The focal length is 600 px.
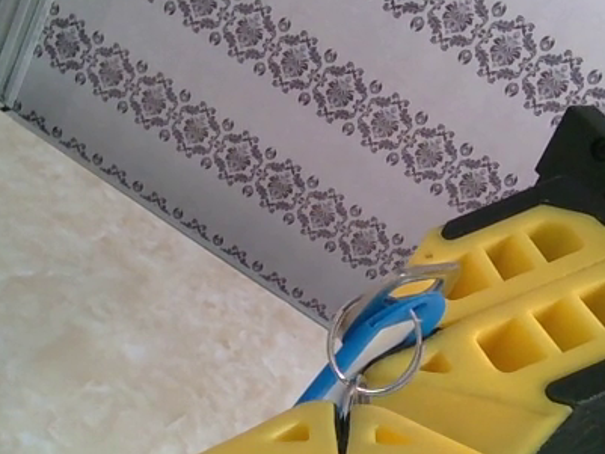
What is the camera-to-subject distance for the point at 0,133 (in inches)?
24.51

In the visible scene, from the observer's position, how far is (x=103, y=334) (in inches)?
18.94

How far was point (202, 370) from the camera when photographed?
1.660 ft

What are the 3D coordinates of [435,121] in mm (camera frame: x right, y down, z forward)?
(144, -114, 633)

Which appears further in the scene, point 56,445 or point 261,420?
point 261,420

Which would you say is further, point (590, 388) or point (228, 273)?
point (228, 273)

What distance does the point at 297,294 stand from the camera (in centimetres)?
74.8

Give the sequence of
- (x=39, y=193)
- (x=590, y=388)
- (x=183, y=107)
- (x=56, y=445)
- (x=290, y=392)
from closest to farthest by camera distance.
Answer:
(x=590, y=388), (x=56, y=445), (x=290, y=392), (x=39, y=193), (x=183, y=107)

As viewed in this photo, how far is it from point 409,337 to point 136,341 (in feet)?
1.35

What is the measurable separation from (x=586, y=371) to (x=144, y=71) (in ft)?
2.18

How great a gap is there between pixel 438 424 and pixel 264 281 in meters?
0.64

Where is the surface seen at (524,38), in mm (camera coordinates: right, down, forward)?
(224, -190, 582)

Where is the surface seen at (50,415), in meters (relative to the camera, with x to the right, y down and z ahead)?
(-0.166, 0.125, 0.402)

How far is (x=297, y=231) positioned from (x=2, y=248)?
326 mm

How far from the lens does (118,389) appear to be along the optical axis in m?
0.45

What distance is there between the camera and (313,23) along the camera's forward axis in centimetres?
62.8

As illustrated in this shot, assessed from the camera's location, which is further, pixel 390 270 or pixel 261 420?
pixel 390 270

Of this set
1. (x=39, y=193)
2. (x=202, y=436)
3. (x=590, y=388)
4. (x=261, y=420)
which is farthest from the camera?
(x=39, y=193)

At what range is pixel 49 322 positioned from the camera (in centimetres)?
46.3

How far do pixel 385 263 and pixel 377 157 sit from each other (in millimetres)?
129

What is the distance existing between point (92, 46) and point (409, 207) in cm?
41.1

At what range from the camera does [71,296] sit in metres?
0.50

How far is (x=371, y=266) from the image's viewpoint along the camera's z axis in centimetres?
71.0
